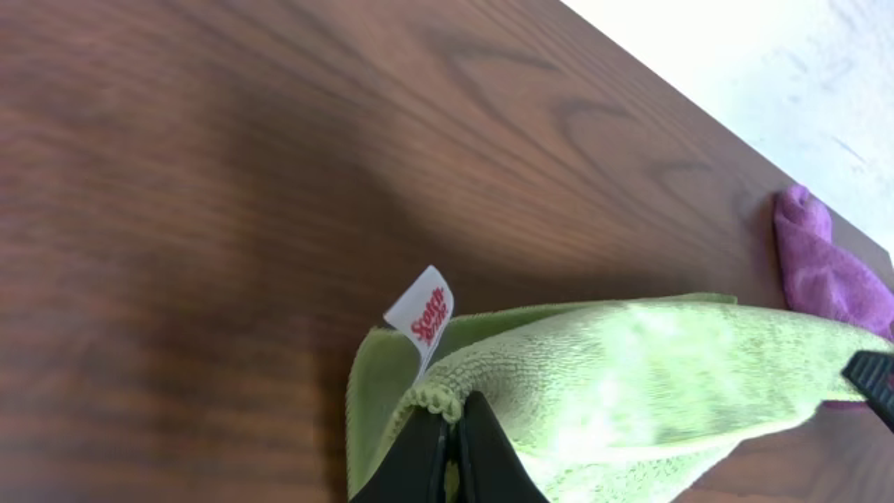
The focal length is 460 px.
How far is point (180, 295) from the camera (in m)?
0.15
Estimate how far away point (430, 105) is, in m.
0.23
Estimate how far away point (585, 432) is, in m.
0.16
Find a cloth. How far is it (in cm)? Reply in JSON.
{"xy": [629, 384], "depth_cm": 18.8}
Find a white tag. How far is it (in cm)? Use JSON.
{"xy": [421, 313], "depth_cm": 19.4}
